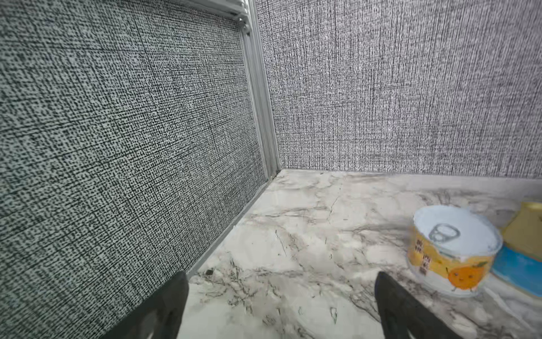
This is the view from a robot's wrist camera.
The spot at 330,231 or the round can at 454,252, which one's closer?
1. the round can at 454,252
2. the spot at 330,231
1

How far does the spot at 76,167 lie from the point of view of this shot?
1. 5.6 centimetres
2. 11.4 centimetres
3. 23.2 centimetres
3

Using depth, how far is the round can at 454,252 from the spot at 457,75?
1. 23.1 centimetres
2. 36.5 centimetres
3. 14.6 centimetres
2

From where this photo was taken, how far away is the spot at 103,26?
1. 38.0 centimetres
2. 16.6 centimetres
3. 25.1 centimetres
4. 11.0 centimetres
3

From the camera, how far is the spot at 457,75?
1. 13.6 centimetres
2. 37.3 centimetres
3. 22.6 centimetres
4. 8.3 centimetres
2

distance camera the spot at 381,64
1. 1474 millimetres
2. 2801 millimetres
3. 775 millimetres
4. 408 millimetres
4

